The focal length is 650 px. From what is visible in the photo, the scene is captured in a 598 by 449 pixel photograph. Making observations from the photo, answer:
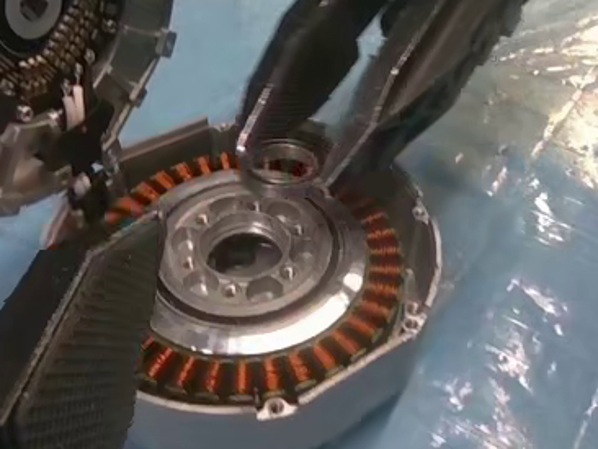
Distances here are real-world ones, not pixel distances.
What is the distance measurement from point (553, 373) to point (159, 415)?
3.92 inches

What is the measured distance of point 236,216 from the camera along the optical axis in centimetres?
16.4

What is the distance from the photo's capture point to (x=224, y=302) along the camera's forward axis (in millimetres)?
145

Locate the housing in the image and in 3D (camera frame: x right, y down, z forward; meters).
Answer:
(267,319), at (-0.007, 0.021, 0.143)

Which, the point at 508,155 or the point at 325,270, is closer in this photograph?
the point at 325,270

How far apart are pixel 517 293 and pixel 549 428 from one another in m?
0.041

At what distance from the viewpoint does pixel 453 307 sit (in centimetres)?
18.1

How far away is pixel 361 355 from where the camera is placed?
0.138 meters

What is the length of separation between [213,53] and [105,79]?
0.117m

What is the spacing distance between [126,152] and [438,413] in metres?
0.104

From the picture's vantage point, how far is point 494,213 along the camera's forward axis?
20.9 centimetres

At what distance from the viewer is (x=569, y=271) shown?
0.193 metres

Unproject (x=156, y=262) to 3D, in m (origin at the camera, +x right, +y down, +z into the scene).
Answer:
(-0.022, 0.006, 0.100)

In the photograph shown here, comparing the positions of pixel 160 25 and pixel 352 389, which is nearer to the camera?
pixel 352 389

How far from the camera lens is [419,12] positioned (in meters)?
0.153

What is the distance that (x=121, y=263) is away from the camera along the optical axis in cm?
8.7

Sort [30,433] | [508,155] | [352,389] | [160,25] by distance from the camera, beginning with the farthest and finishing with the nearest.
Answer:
[508,155] > [160,25] > [352,389] > [30,433]

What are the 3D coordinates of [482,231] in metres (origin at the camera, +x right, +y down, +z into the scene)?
(0.058, 0.002, 0.203)
